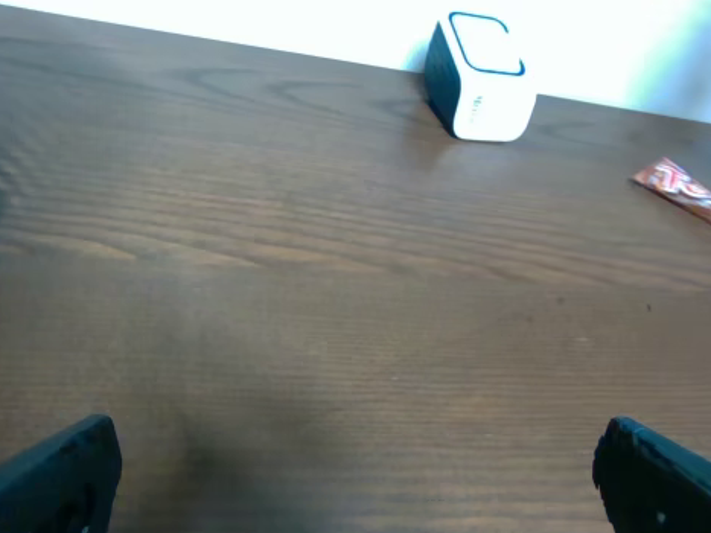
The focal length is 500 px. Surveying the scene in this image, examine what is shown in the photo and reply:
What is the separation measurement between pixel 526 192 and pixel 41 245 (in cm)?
38.8

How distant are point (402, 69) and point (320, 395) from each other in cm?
46.8

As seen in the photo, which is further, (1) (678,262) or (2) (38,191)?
(1) (678,262)

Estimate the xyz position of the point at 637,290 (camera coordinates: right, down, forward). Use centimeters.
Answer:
(22.4, 1.9, 39.1)

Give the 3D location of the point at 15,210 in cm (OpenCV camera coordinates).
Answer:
(-21.3, -3.5, 30.8)

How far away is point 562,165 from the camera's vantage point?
517 millimetres

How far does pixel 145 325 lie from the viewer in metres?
0.270

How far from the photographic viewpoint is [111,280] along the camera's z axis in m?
0.286

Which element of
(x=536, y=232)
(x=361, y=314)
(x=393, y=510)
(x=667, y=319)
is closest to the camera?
(x=393, y=510)

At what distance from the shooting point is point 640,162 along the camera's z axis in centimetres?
56.8

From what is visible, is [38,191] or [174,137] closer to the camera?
[38,191]

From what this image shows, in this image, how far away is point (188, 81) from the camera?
46.9 centimetres

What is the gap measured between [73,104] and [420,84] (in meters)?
0.366

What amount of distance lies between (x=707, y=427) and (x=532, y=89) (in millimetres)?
329

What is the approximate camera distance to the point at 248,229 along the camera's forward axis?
34.2 centimetres

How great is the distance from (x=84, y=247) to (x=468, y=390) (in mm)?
245

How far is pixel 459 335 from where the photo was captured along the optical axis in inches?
12.38

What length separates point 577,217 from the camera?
0.449 meters

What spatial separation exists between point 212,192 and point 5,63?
9.59 inches

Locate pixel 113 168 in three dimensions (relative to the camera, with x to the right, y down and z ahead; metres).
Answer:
(-0.176, -0.071, 0.357)

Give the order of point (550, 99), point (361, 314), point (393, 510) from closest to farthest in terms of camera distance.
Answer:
1. point (393, 510)
2. point (361, 314)
3. point (550, 99)

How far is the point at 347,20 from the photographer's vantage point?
55.7 centimetres

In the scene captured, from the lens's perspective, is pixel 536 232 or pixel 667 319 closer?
pixel 667 319
